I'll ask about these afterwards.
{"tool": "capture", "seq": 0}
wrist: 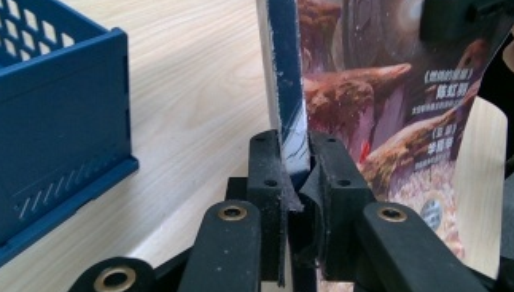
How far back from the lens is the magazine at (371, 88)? The camera sees the magazine at (371, 88) at a depth of 16.4 cm.
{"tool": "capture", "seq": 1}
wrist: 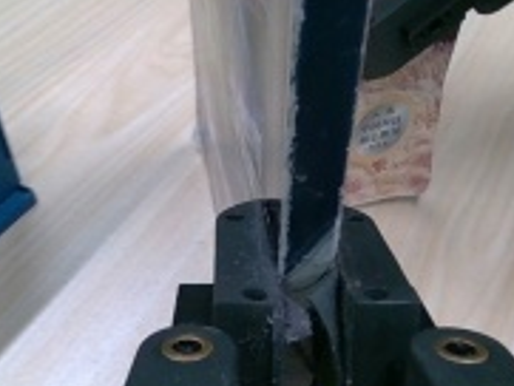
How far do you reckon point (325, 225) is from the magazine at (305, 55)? Point (325, 225) and the magazine at (305, 55) sit about 2.2 cm from each other.
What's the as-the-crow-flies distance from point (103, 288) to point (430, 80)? The 3D distance between point (103, 288) and point (430, 80) comes to 14.4 cm.
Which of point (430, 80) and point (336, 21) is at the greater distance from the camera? Ranking point (430, 80) and point (336, 21) by depth, the farther comes out as point (430, 80).
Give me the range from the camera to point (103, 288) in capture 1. Measured from the camera, point (103, 288) in capture 1 is 23.1 cm away.
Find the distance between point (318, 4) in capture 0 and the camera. From the look of it, point (318, 4) in capture 0 is 13.2 cm from the camera.
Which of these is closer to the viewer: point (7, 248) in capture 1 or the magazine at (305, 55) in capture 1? Between point (7, 248) in capture 1 and the magazine at (305, 55) in capture 1, the lens is nearest to the magazine at (305, 55) in capture 1.
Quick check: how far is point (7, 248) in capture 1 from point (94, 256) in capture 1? The distance separating point (7, 248) in capture 1 and point (94, 256) in capture 1 is roughly 3.7 cm.
